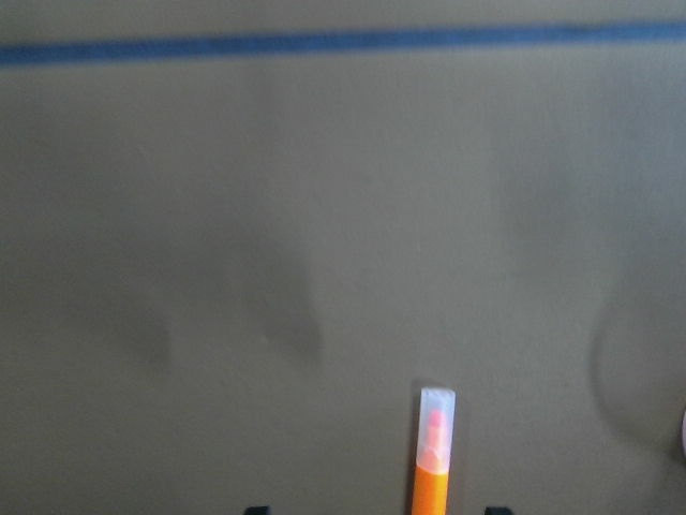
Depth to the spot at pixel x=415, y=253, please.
23.5 cm

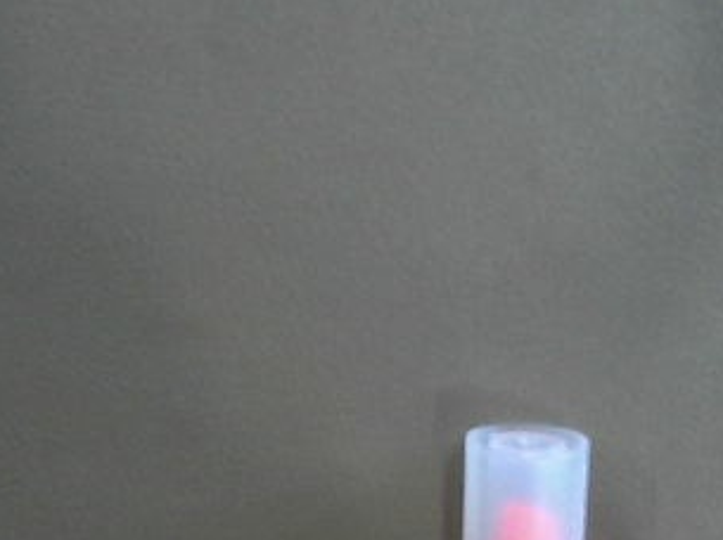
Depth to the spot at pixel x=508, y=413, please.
14.5 cm

